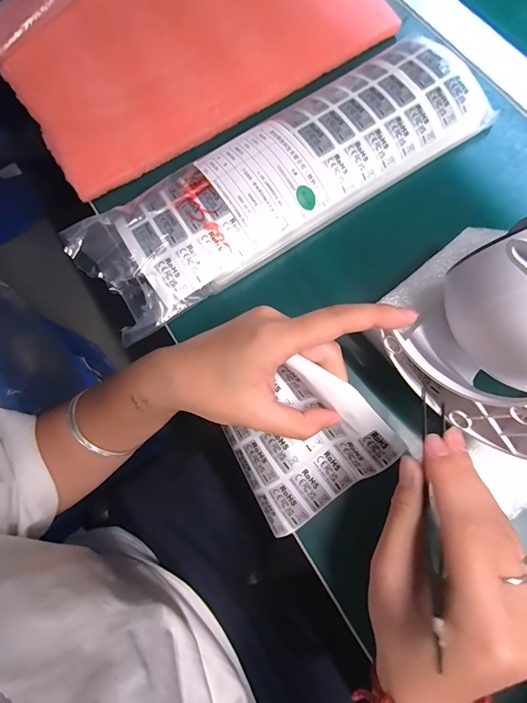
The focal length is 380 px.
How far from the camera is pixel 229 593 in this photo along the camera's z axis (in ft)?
1.416

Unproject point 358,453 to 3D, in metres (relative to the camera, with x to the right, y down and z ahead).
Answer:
(0.063, 0.068, 0.252)

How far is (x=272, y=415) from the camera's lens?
0.732ft

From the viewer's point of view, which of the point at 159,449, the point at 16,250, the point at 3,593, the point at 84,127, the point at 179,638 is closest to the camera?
the point at 3,593

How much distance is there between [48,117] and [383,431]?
0.406 meters

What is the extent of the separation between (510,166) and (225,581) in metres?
0.502

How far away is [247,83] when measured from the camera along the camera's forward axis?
0.340 metres

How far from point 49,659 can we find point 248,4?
0.531 m

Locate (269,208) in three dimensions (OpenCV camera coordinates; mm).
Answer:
(5, -109, 289)

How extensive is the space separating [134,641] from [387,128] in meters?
0.414

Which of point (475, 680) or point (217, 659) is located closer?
point (475, 680)

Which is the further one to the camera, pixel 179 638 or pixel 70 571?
pixel 179 638

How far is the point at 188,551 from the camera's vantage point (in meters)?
0.440

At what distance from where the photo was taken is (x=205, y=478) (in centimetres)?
48.6

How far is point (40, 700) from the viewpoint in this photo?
0.192 meters

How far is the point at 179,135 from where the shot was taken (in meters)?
0.334

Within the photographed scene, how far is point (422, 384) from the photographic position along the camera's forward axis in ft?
0.760

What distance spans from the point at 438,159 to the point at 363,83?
0.086m

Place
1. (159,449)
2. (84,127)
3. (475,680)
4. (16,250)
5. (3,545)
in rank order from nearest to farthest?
(475,680)
(3,545)
(84,127)
(159,449)
(16,250)

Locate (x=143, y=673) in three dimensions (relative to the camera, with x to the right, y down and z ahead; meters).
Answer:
(-0.079, 0.211, 0.248)

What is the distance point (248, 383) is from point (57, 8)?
17.37 inches

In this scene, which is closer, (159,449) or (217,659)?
(217,659)

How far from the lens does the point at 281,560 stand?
465 mm
